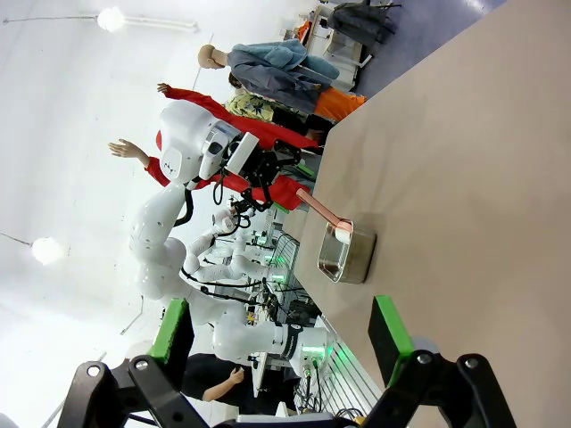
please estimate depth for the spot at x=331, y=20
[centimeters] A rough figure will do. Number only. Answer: 358
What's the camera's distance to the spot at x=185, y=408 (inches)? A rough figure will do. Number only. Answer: 3
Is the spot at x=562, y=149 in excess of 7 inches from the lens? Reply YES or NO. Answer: YES.
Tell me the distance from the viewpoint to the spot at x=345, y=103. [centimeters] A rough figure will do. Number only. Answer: 219
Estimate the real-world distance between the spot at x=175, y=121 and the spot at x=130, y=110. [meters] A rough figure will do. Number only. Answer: 4.53
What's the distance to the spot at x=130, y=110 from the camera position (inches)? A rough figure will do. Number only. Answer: 171
